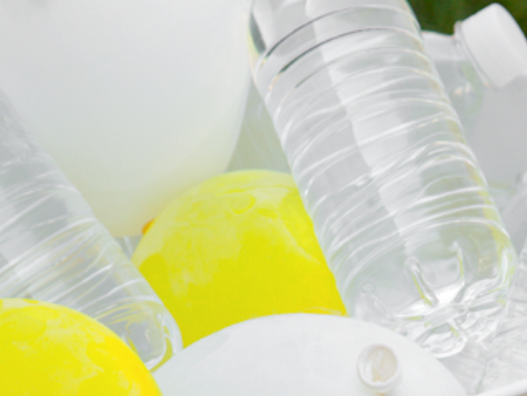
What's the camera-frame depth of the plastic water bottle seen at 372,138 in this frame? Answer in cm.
It's about 67.8cm away.
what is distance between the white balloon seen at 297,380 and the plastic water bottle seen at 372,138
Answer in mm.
Estimated: 152mm.
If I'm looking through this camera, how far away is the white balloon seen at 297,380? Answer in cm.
I'd estimate 56.1cm.
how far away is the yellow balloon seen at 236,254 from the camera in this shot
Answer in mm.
Estimated at 630mm.
